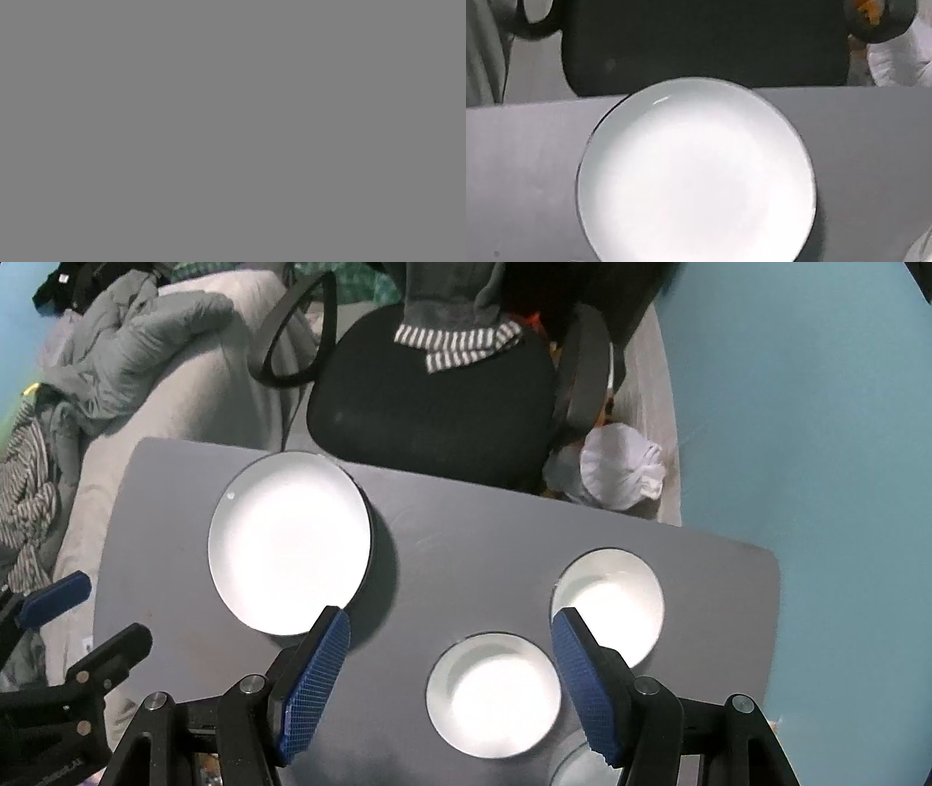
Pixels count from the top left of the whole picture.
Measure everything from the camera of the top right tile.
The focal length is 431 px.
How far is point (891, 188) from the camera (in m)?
0.366
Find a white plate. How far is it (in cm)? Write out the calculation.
Location: (694, 191)
Edge pixels: (589, 243), (803, 144)
Span in the image = sqrt((803 - 589)^2 + (243 - 144)^2) = 236 px
Actual span ≈ 17.6 cm
Distance from the camera = focal length * actual span / span in the image = 431 * 17.6 / 236 = 32.1 cm
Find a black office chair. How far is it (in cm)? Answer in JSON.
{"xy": [704, 41], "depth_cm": 65.7}
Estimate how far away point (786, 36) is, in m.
0.666
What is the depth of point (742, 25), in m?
0.669
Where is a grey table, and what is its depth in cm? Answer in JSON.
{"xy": [472, 217], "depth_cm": 34.0}
